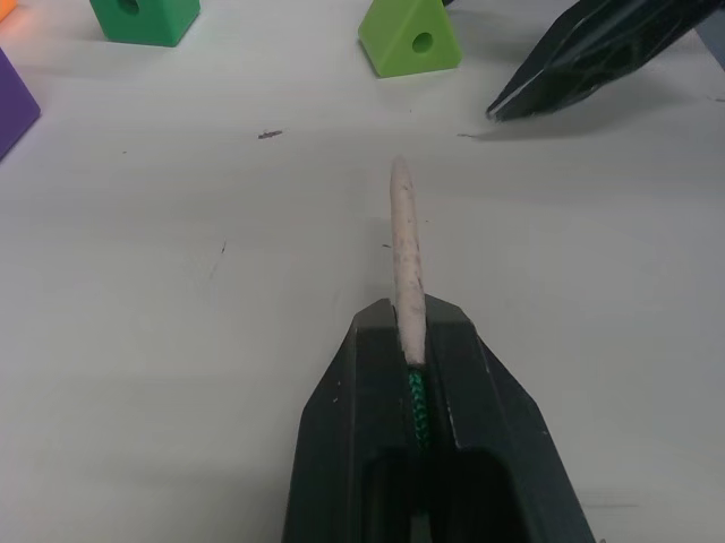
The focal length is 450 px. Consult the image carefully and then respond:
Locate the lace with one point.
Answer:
(404, 238)

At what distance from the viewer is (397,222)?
3.84 inches

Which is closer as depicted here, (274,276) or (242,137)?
(274,276)

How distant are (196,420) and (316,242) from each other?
50 millimetres

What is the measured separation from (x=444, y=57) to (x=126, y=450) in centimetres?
15.5

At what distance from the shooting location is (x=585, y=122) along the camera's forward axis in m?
0.15

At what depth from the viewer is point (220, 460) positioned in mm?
85

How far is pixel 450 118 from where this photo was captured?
147 mm

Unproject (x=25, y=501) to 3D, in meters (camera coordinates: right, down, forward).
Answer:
(-0.061, 0.042, 0.081)

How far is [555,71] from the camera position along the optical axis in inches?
5.06

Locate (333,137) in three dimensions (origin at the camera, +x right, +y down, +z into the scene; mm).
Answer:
(-9, -42, 141)

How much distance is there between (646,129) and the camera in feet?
0.47

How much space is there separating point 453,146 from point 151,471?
11.7 centimetres

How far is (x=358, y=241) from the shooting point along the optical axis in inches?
4.54

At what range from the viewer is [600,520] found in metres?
0.08

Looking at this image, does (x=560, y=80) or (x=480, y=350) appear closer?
(x=480, y=350)

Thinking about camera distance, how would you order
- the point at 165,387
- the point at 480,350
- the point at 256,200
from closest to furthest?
the point at 480,350 → the point at 165,387 → the point at 256,200

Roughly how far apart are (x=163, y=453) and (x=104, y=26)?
159mm
